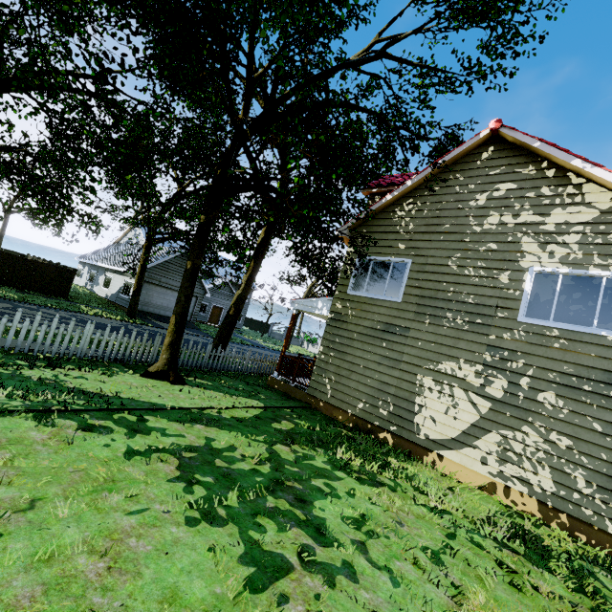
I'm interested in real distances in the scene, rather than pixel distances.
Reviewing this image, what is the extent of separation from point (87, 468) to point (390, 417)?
7211mm

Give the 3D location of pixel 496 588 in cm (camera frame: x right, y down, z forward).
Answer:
(240, 355, 385)

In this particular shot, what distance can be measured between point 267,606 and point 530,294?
26.4 feet

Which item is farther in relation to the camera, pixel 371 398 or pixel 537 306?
pixel 371 398

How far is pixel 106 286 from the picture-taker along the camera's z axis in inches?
1119

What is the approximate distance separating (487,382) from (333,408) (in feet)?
15.0

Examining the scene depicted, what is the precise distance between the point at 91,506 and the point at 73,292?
26840 mm

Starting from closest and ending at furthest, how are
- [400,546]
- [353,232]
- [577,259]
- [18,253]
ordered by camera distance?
1. [400,546]
2. [577,259]
3. [353,232]
4. [18,253]

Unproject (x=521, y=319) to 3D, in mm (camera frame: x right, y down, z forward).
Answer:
(5219, 336, 7406)

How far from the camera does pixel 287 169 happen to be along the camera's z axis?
55.4ft

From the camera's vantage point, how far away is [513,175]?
27.2ft

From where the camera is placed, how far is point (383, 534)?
169 inches

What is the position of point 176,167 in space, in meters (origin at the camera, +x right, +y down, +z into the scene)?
(-4.50, -4.80, 10.62)

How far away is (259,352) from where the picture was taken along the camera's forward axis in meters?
24.5

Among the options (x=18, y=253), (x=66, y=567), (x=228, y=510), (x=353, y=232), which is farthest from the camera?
(x=18, y=253)

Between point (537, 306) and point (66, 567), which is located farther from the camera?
point (537, 306)

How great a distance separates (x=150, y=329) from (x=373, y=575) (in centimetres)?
1958

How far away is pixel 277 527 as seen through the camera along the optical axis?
12.5 ft

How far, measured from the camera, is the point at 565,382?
6.65 metres

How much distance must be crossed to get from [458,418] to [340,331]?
431 cm

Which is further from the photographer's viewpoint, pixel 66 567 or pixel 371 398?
pixel 371 398

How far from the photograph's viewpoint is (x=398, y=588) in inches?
133

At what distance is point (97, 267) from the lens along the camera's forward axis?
103 ft
